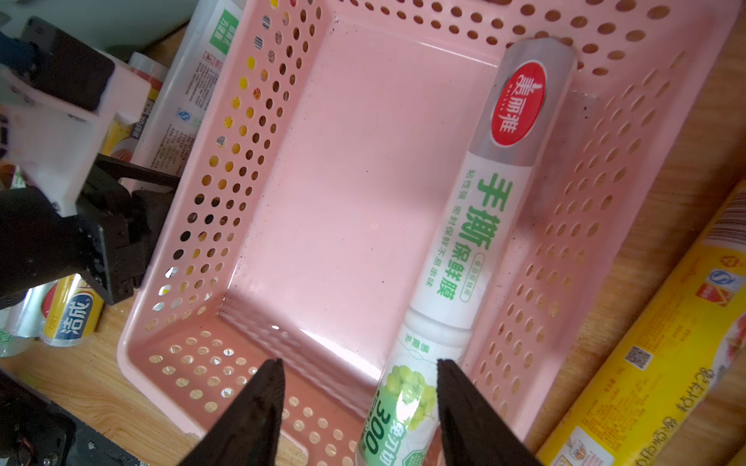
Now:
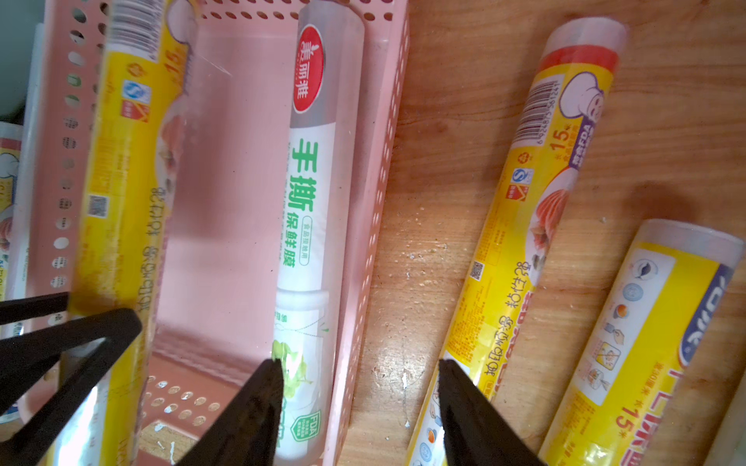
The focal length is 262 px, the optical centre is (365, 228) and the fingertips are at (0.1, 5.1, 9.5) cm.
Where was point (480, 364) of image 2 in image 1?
[629, 458]
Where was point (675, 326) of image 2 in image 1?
out of view
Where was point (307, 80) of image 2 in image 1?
[518, 116]
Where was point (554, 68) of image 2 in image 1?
out of view
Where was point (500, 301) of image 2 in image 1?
[669, 401]
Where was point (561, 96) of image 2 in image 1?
out of view
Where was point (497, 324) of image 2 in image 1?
[660, 423]
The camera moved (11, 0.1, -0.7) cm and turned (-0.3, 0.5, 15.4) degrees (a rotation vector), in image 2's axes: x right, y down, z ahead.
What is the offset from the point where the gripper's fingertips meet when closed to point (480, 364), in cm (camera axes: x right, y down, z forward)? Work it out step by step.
Match in image 1: (629, 458)
Lens distortion: small
Corrected for the turn = (629, 458) rotated by (0.3, -0.5, -15.4) degrees = (674, 377)
Disparity in x = 674 − 480 = 194 px
Pixels from centre = 674 − 365 = 309 px
Depth = (focal length × move right − pixels from centre × move ahead) / disparity = (262 × 11 − 309 × (-0.7)) / 194 = (2882 − (-216.3)) / 194 = 3098.3 / 194 = 16.0 cm
Right of the camera ≈ 7.0 cm
Down from the camera ≈ 7.8 cm
Offset = (right, down, depth) − fingertips = (7.0, 7.8, 16.0) − (0.1, 5.1, 9.5) = (6.9, 2.7, 6.5) cm
Between the fingers? no
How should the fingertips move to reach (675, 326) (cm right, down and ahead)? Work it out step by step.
Match in image 1: out of view, so can't triangulate
Estimated depth ≈ 13.9 cm
Right of the camera ≈ 16.5 cm
Down from the camera ≈ 4.9 cm
Offset = (right, down, depth) − fingertips = (16.5, 4.9, 13.9) − (0.1, 5.1, 9.5) = (16.4, -0.2, 4.4) cm
Between the fingers? no
